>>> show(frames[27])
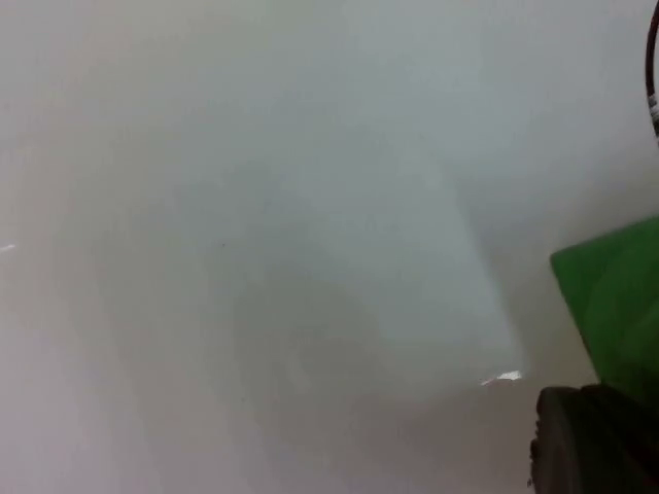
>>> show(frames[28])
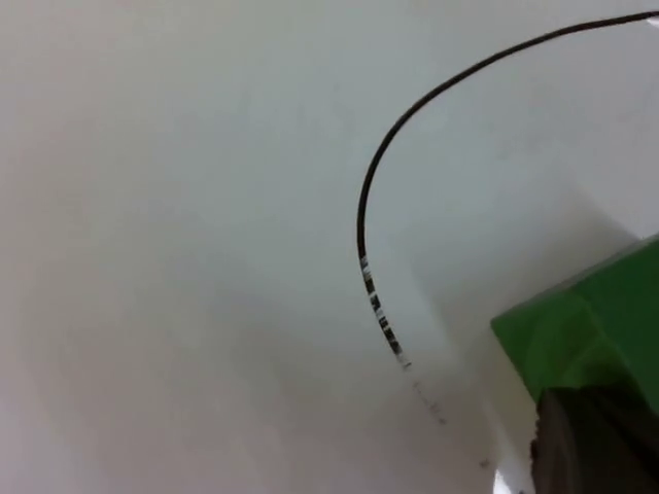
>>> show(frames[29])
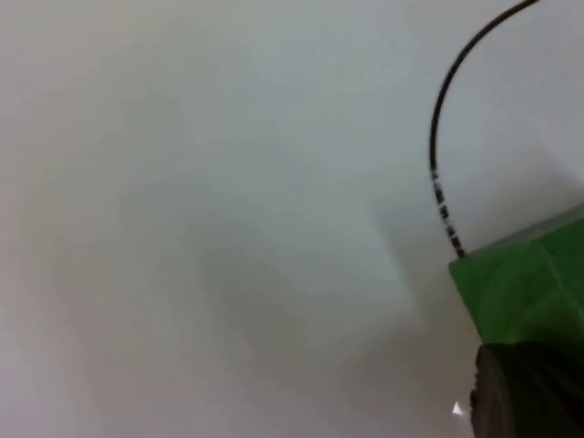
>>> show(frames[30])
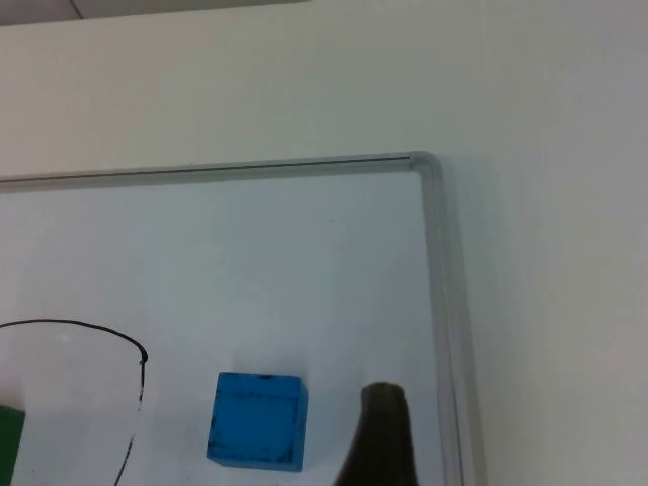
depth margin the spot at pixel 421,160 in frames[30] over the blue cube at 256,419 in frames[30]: 5 inches.
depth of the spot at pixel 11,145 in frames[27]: 6 inches.
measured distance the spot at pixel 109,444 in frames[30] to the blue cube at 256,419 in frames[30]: 5 inches.
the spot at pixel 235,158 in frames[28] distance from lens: 7 inches.
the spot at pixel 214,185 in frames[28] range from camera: 7 inches.
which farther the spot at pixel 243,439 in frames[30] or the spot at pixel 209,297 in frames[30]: The spot at pixel 209,297 in frames[30].
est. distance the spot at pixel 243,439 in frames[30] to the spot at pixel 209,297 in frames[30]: 5 inches.
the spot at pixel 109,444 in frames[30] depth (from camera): 16 inches.
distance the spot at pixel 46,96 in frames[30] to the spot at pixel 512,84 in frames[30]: 16 inches.
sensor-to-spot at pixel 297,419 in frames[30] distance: 14 inches.
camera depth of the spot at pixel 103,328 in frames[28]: 6 inches.
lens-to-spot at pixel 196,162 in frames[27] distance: 6 inches.
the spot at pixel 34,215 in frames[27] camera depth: 6 inches.
